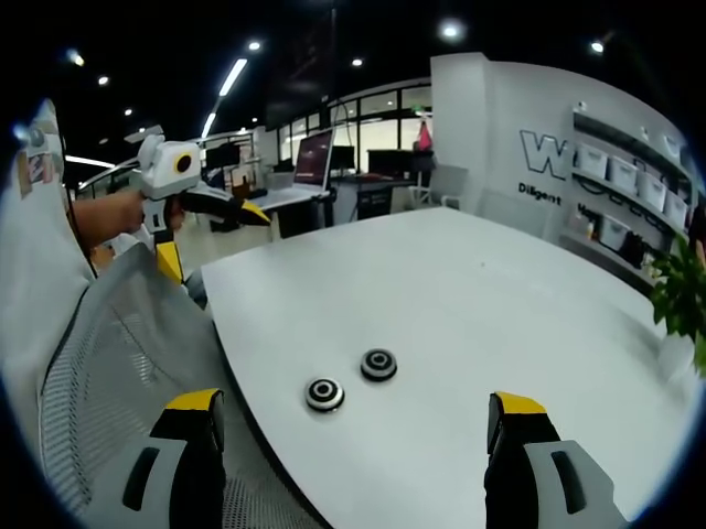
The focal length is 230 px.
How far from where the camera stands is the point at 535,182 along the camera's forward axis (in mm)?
1616

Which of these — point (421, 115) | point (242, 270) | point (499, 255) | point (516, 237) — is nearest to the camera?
point (242, 270)

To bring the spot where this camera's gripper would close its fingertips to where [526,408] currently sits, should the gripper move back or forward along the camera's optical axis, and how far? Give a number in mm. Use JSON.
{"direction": "back", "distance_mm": 56}

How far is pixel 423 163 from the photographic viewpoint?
7.305 ft

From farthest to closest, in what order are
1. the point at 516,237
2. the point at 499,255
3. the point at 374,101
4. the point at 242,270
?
the point at 374,101 > the point at 516,237 > the point at 499,255 > the point at 242,270

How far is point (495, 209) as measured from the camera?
1.099 m

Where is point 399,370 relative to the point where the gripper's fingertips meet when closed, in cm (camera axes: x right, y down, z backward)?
(5.1, 5.4, -14.7)

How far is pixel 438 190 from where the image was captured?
2318mm

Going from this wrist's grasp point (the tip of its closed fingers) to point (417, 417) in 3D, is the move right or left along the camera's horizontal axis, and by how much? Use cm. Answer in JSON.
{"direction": "right", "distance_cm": 6.2}

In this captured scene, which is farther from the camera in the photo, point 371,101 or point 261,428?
point 371,101

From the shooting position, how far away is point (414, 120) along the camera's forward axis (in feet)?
9.119

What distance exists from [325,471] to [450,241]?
67.4 centimetres

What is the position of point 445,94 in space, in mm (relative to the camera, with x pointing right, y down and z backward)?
(979, -2029, -1822)

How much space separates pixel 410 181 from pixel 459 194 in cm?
55.8

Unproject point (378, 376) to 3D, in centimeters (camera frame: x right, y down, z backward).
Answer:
(2.6, 11.3, -25.1)

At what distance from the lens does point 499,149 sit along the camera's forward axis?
1738 mm

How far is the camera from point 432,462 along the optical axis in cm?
16.4

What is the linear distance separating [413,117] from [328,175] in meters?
3.013

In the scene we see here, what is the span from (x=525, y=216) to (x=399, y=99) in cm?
299.5

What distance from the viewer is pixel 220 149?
2628 mm

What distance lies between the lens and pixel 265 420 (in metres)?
0.204

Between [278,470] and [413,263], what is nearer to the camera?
[278,470]

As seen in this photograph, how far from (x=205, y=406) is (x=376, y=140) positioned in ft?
13.526

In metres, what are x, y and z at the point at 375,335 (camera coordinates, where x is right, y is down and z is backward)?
(0.028, 0.082, -0.328)

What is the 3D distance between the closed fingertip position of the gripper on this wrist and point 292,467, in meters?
0.138

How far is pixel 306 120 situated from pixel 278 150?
2.787ft

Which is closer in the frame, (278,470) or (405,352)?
(278,470)
